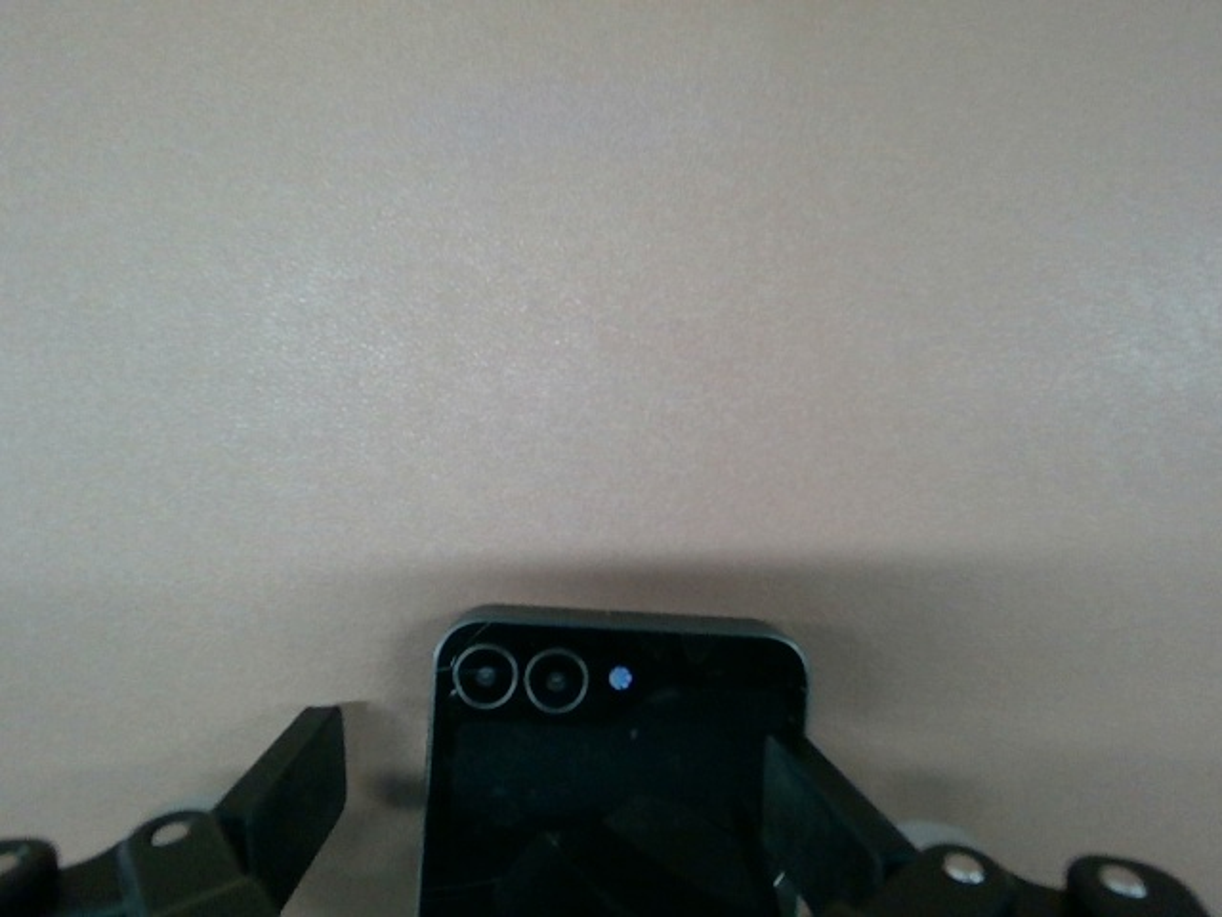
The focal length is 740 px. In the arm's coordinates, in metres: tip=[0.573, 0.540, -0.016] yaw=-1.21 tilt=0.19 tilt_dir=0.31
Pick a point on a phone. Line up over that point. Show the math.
Phone: at (596, 740)
Going straight down, the gripper lands at: (567, 730)
Error right in the picture ≈ 0.008 m
Error up in the picture ≈ 0.006 m
Picture right, in the arm's axes = (cos(yaw), sin(yaw)) = (cos(-1.21), sin(-1.21)) = (0.353, -0.936)
Picture up, in the arm's axes = (-sin(yaw), cos(yaw)) = (0.936, 0.353)
Move = error right * picture right + error up * picture up = 0.008 * (0.353, -0.936) + 0.006 * (0.936, 0.353) = (0.008, -0.005) m
Goal = tip + move = (0.573, 0.540) + (0.008, -0.005) = (0.581, 0.535) m
Length of the move = sqrt(0.008^2 + (-0.005)^2) = 0.009 m
Lined up before the move (within 0.02 m)? 0.009 < 0.02, so yes
